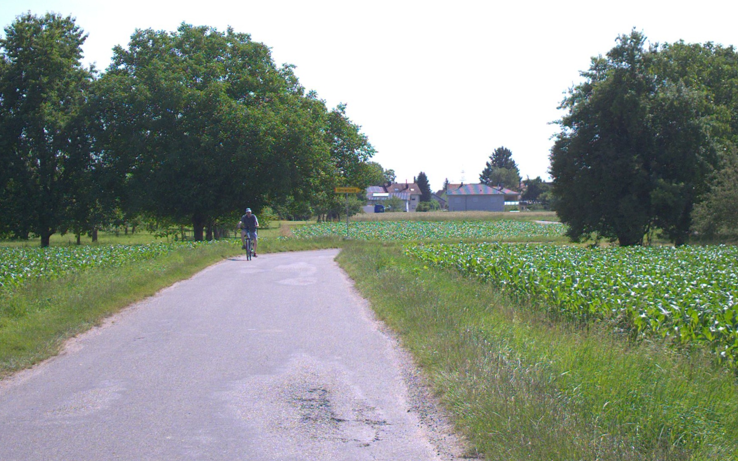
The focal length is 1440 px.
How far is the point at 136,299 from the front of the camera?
22.4 m

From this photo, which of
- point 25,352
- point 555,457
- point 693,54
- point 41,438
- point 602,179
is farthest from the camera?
point 693,54

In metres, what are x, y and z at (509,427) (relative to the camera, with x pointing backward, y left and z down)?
(-8.67, -0.84, 1.18)

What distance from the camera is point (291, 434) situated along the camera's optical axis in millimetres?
9509

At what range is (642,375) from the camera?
957cm

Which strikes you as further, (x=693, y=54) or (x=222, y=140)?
(x=222, y=140)

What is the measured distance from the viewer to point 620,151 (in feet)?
211

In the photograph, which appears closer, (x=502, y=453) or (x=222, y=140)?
(x=502, y=453)

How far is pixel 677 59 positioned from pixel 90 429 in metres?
59.4

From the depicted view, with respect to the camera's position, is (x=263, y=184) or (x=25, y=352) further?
(x=263, y=184)

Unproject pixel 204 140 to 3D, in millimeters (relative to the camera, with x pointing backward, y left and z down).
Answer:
(-76352, 8713, -4732)

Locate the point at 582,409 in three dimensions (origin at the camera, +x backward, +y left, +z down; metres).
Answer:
(-8.30, -1.22, 1.02)

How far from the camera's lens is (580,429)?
7.62 meters

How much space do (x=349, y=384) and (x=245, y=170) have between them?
65.9 metres

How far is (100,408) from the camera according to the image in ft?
35.6

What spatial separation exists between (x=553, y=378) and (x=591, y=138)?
56.8 meters

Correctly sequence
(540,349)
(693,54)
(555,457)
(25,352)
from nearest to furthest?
(555,457) → (540,349) → (25,352) → (693,54)

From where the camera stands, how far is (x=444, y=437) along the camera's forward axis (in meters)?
9.41

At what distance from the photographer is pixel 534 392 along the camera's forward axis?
32.1ft

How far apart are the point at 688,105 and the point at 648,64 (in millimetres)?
2613

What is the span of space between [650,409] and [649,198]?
57327 millimetres

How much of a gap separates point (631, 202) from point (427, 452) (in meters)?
56.8

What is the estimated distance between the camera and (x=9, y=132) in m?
79.5
